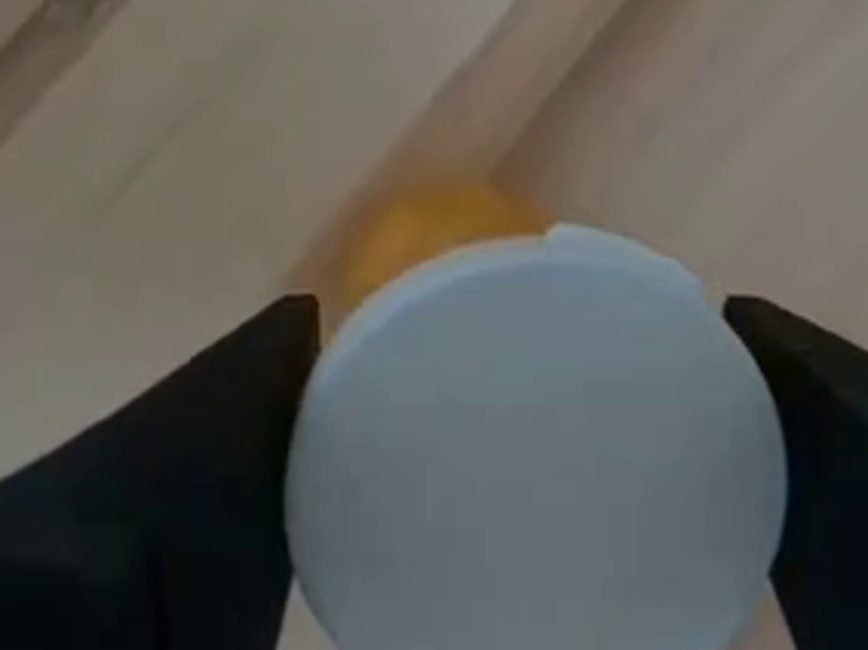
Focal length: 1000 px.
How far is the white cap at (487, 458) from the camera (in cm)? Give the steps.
Actual size ≈ 4.4 cm
Endpoints: (300, 404), (777, 544)
Size in pixels = √((777 − 300)² + (544 − 404)²) = 497 px
Depth = focal length × actual size ÷ size in pixels = 1000 × 4.4 ÷ 497 = 8.9 cm
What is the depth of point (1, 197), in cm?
14.6
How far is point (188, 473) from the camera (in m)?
0.07
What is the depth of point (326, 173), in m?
0.15
